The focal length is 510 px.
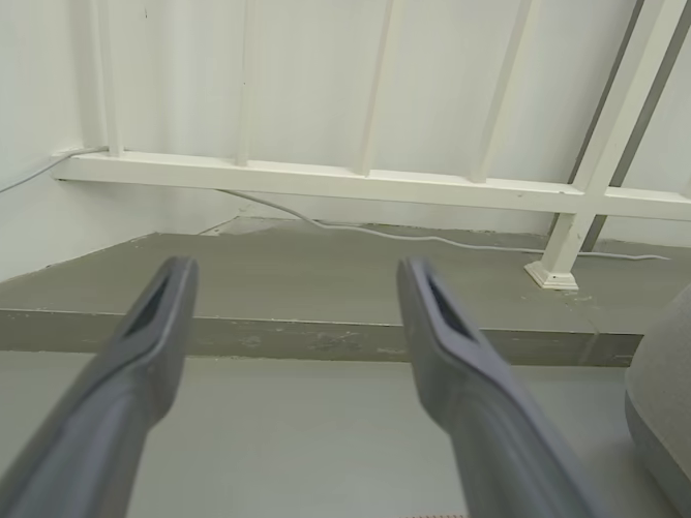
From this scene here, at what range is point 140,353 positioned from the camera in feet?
0.27

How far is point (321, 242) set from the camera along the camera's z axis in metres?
0.97

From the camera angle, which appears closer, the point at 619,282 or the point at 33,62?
the point at 33,62

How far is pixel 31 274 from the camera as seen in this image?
2.403 ft

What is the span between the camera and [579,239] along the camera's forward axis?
93.2 centimetres

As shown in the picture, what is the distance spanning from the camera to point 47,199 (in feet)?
2.30

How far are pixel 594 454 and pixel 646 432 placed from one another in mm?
89

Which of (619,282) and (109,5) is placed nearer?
(109,5)

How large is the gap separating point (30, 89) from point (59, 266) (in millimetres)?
283

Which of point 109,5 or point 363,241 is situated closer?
point 109,5

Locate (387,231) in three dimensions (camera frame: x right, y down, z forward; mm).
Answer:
(83, -58, 1059)

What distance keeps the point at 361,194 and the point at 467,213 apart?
36.9cm

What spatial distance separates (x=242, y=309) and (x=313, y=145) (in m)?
0.42

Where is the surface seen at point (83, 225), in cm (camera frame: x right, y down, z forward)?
(-42.8, -5.4, 77.7)

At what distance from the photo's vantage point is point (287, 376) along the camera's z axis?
2.477 feet

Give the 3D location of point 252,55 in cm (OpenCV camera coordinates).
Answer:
(-12.6, -28.0, 67.3)

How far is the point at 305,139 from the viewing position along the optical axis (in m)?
1.01

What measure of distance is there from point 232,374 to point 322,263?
0.27m

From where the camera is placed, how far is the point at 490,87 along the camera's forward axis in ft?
3.35

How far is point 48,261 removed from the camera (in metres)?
0.75

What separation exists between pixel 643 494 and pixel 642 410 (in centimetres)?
11.5
